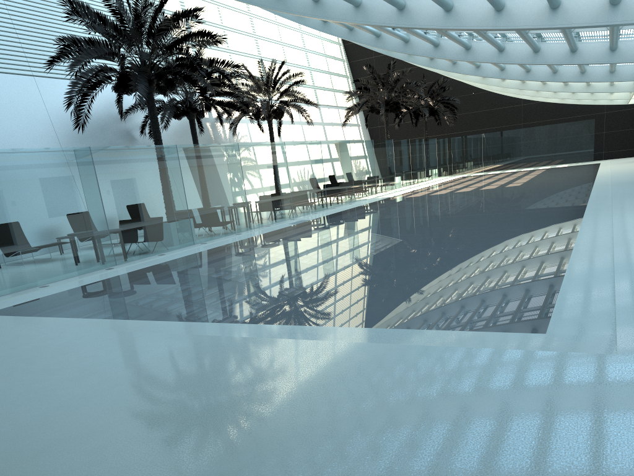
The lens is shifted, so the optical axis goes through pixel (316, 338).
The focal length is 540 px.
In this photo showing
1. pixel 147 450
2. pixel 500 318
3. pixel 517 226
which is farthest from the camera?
pixel 517 226

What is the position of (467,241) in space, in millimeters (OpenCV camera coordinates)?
(2911, -1881, 10464)

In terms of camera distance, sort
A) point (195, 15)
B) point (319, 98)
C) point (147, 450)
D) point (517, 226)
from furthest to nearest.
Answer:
point (319, 98), point (195, 15), point (517, 226), point (147, 450)

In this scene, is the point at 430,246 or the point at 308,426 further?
the point at 430,246

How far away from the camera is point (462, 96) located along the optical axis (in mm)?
38955

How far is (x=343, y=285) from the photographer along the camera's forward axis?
7901 mm

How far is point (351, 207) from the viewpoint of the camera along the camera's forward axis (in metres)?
22.0

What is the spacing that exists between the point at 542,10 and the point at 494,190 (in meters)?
12.8

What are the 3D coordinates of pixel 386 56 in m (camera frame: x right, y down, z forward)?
(5.21, -21.08, 40.41)

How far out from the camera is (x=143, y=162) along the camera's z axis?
43.6ft

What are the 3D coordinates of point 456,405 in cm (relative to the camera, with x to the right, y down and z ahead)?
(94, 45, 363)

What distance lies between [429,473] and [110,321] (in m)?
5.72

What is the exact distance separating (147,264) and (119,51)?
6060 millimetres

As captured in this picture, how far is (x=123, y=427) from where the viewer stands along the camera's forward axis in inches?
154

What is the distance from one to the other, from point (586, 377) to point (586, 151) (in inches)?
1475

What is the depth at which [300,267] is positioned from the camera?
9.80 meters

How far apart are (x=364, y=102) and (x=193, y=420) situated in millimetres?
28827

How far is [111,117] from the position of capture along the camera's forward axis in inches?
821

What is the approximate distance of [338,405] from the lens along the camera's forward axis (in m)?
3.84

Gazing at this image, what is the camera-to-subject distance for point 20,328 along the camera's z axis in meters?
7.40

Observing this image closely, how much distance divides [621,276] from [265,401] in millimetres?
4793

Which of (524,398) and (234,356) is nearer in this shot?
(524,398)

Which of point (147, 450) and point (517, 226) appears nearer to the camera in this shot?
point (147, 450)
